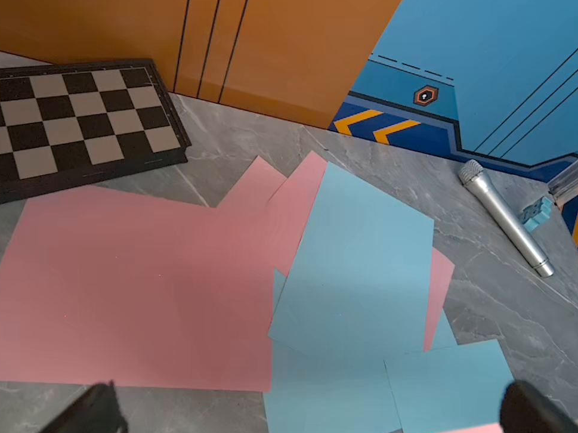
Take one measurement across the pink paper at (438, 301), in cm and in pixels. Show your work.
Physical span: about 13.1 cm
Edge pixels: (434, 338), (444, 254)
Span in the image = sqrt((444 - 434)^2 + (338 - 254)^2) = 85 px
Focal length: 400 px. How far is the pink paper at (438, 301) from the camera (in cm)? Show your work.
Depth = focal length * physical span / span in the image = 400 * 13.1 / 85 = 61.6 cm
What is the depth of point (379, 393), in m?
0.492
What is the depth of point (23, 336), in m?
0.388
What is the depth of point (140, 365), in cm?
41.2
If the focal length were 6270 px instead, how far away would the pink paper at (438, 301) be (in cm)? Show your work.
Depth = focal length * physical span / span in the image = 6270 * 13.1 / 85 = 966.3 cm
